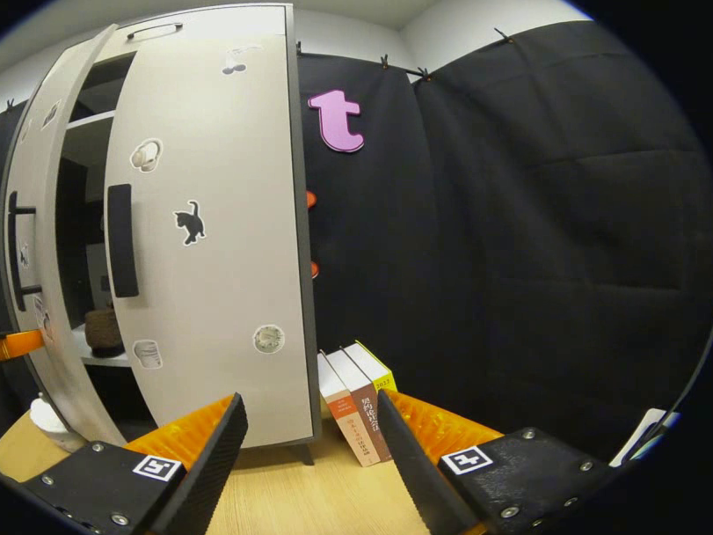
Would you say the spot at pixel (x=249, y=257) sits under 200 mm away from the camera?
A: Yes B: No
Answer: B
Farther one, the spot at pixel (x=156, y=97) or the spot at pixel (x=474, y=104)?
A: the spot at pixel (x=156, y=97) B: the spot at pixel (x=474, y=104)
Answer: B
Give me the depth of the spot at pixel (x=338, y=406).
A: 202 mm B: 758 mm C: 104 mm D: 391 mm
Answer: D
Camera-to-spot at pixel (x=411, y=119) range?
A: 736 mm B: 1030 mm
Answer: B
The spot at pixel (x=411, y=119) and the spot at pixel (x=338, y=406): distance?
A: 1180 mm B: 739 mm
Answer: A
